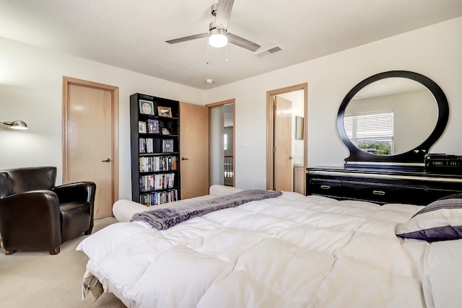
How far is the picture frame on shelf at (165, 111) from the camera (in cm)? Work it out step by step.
Edge pixels: (157, 111), (171, 111)
True size ≈ 26.6 cm
Size in pixels = 171 - 157 = 14 px
Focal length ≈ 220 px
Distance = focal length * true size / size in pixels = 220 * 26.6 / 14 = 418.0 cm
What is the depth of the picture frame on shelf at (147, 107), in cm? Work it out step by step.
Edge pixels: (146, 100), (146, 114)
True size ≈ 25.8 cm
Size in pixels = 114 - 100 = 14 px
Distance = focal length * true size / size in pixels = 220 * 25.8 / 14 = 405.4 cm
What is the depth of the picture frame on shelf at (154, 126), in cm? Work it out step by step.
Edge pixels: (154, 119), (154, 133)
True size ≈ 25.3 cm
Size in pixels = 133 - 119 = 14 px
Distance = focal length * true size / size in pixels = 220 * 25.3 / 14 = 397.6 cm
